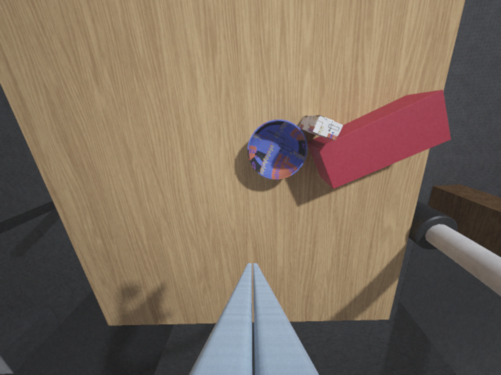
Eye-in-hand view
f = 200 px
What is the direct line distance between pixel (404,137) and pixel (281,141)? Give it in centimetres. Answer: 20.5
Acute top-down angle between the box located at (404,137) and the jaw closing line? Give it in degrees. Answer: 26
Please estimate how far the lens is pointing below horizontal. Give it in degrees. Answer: 70
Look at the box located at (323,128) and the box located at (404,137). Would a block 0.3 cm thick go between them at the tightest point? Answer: Yes.
